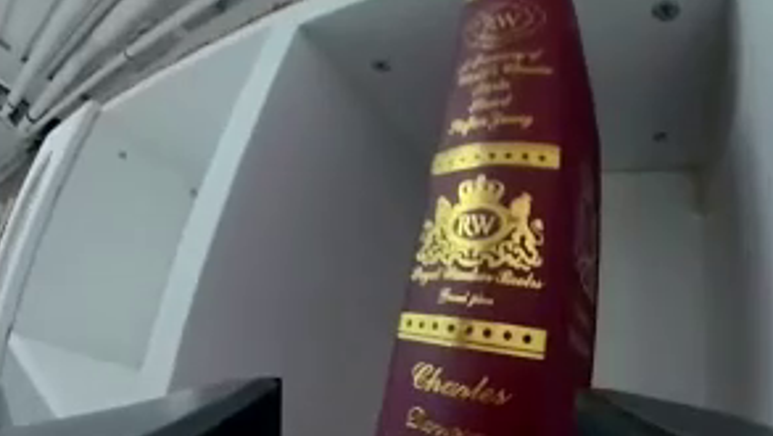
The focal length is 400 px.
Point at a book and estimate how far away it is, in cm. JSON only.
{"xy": [476, 408], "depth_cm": 9.9}
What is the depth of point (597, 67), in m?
0.235
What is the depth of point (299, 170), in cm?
24.5
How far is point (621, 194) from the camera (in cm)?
33.9
